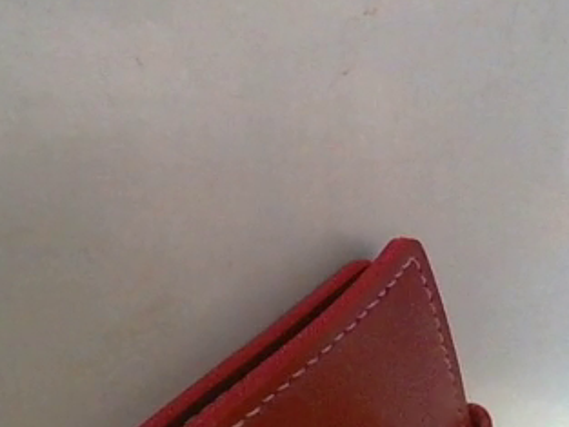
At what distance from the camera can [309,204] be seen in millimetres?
117

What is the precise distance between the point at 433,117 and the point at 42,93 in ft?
0.261

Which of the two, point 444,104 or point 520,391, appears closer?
point 444,104

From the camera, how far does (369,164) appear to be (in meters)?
0.127

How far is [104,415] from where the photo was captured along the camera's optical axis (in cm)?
9.1

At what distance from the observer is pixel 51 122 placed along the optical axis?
84 millimetres

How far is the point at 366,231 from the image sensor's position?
0.127 metres

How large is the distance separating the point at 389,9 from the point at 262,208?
45 mm

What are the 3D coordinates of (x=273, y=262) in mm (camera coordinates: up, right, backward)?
(-8, -2, -111)

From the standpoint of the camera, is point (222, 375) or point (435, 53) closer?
point (222, 375)

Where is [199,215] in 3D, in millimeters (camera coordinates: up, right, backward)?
(0, -12, -101)

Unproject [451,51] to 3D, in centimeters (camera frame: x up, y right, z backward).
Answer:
(3.1, 3.2, -14.2)

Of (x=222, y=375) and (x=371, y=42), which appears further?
(x=371, y=42)

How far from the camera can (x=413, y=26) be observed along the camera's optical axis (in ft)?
0.438

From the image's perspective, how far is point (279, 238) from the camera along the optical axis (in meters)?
0.112

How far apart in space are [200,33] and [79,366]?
0.157ft

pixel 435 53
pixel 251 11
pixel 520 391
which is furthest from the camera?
pixel 520 391

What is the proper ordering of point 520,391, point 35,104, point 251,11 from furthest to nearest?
point 520,391 > point 251,11 > point 35,104

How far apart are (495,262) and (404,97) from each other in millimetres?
47

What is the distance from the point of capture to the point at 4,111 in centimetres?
8.0

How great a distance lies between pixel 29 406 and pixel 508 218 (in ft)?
0.370

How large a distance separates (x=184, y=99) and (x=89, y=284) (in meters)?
0.029

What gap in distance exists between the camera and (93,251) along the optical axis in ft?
0.291
